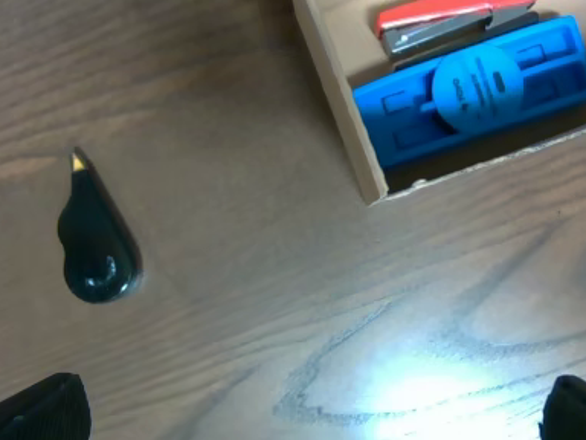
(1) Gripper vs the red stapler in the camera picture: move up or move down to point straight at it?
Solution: up
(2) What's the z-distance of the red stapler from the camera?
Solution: 30.2 centimetres
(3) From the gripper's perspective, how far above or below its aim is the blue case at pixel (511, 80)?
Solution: 2.2 centimetres up
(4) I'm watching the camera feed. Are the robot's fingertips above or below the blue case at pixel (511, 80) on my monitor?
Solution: below
